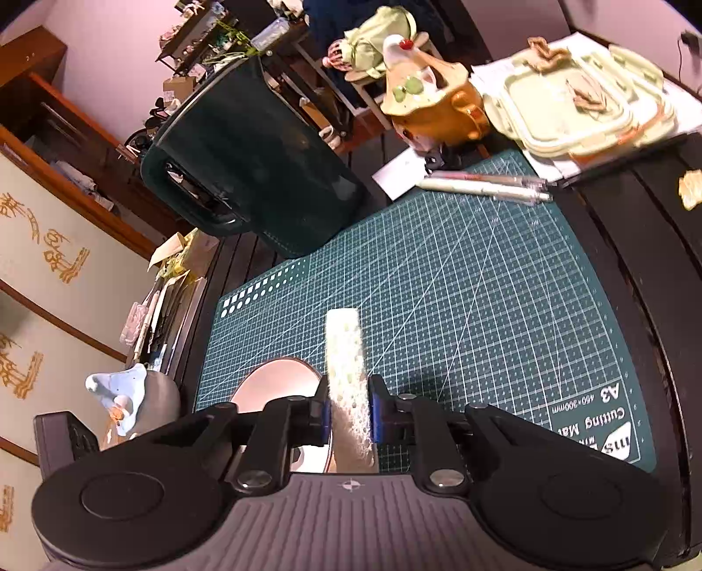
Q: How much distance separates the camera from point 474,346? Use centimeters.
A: ~20.2 centimeters
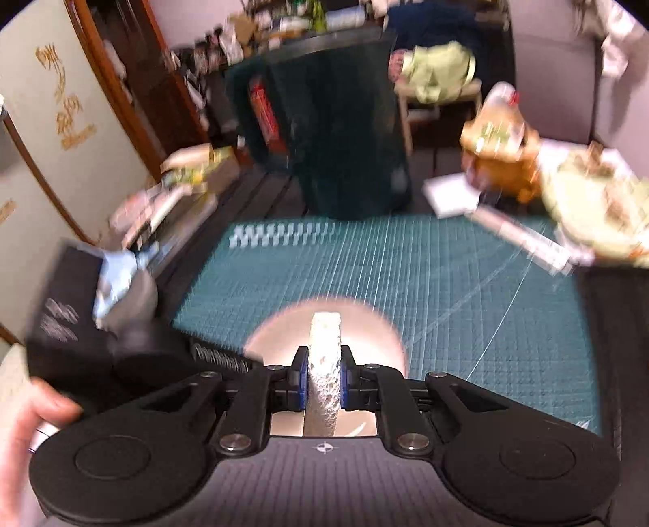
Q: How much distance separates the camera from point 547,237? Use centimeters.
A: ~26.4 centimeters
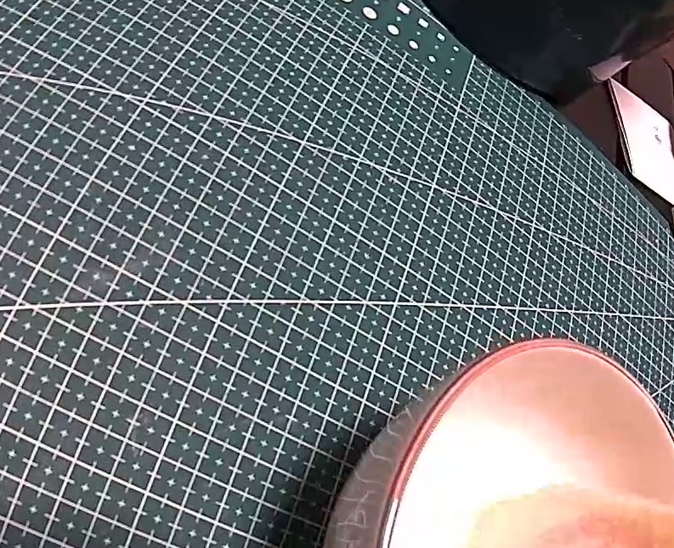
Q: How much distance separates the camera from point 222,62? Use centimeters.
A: ~19.6 centimeters
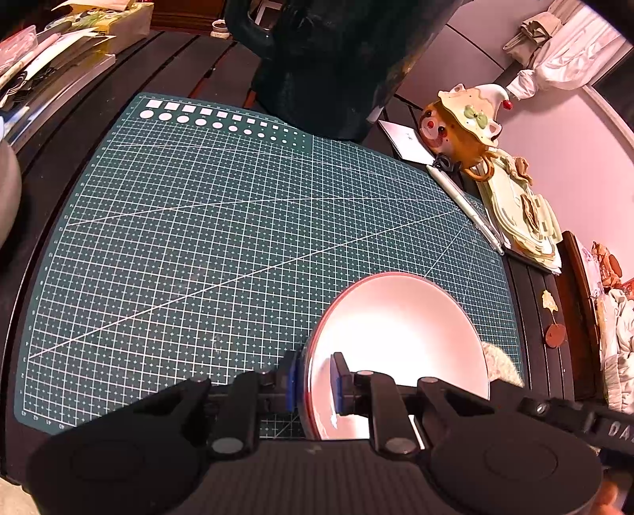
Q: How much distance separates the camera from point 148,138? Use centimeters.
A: ~19.2 centimeters
